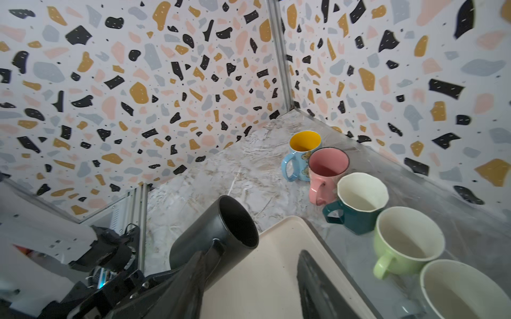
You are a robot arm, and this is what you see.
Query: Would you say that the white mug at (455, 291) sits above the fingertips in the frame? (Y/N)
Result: N.
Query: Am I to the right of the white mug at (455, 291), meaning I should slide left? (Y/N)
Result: N.
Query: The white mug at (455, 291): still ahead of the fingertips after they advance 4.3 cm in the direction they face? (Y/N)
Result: Y.
